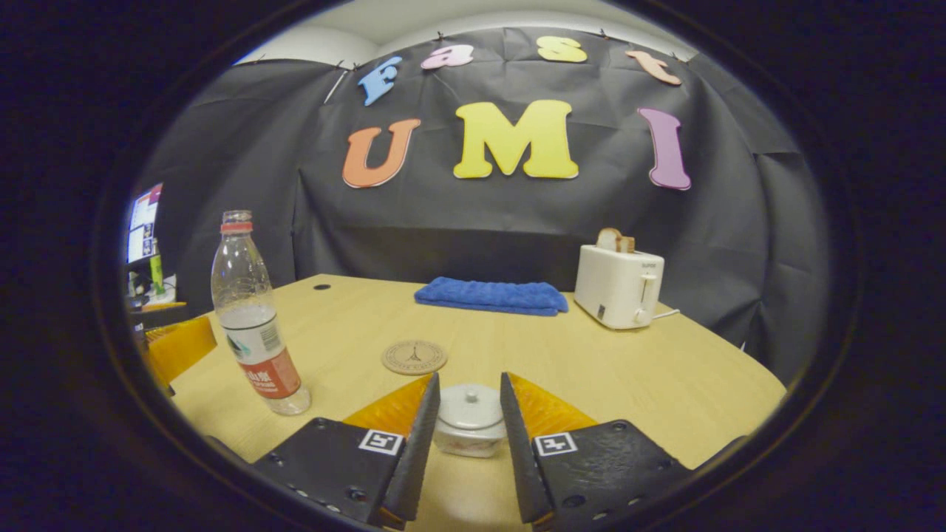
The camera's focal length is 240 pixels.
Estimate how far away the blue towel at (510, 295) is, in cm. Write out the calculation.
Physical size ~ 36.8 cm
Edge pixels: (419, 289), (566, 300)
Size in the image = sqrt((566 - 419)**2 + (300 - 289)**2) = 147 px
Distance = focal length * physical size / size in the image = 240 * 36.8 / 147 = 60.1 cm
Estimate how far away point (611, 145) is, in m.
0.50
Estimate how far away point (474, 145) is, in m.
0.63
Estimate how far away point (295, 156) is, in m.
0.65
